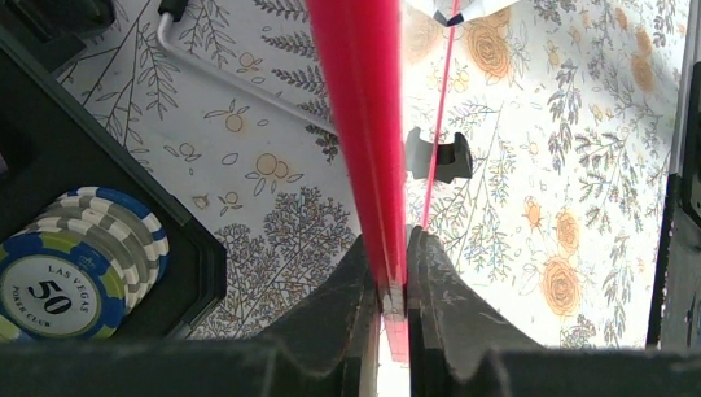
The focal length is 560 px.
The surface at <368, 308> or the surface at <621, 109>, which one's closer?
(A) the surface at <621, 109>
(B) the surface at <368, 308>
(B)

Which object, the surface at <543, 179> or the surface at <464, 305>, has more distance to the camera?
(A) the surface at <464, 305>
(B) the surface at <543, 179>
(B)

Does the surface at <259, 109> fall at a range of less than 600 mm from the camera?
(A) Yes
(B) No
(A)

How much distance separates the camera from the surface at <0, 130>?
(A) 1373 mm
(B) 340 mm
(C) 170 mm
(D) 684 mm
(C)

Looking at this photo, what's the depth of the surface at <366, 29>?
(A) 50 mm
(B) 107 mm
(A)

